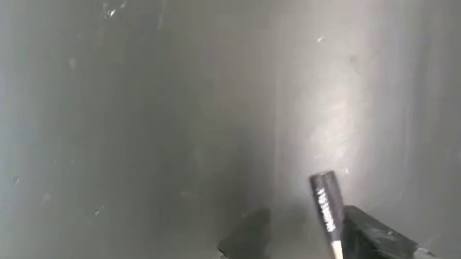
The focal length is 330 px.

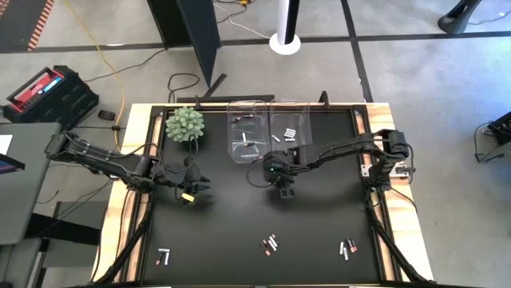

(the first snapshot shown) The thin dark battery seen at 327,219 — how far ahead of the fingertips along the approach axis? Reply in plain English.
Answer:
Measured along the approach axis, the fingertips are short of the thin dark battery seen at 327,219 by 37 millimetres.
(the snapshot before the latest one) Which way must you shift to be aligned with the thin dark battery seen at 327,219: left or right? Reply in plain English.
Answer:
Compared with the jaws, the thin dark battery seen at 327,219 is off to the right.
